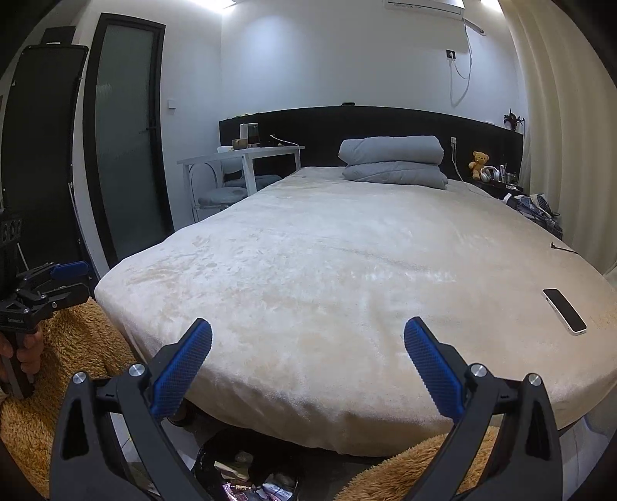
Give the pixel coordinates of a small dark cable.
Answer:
[565,249]

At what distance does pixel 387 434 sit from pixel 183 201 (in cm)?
212.5

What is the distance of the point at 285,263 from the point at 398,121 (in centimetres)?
184.0

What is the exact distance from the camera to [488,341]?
0.799 ft

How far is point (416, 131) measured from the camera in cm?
164.0

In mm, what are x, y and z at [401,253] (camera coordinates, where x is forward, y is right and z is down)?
(474, 203, -5)

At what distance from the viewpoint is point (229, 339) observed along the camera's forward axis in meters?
0.299

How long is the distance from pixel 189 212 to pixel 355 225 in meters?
1.394

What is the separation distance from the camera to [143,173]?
1.389 m

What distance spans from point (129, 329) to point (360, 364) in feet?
1.259

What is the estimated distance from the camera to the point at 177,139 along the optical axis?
5.354ft

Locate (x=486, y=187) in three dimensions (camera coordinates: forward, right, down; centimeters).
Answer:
(142.0, 144.3, -54.6)

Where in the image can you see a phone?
(564, 310)

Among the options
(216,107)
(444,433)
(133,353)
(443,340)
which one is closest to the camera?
(444,433)

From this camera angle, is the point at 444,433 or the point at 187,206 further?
the point at 187,206

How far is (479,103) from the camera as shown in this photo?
1.341 m

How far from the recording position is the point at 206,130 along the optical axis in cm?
194.4

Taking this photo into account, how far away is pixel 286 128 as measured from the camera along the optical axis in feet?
6.408

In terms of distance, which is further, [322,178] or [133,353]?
[322,178]
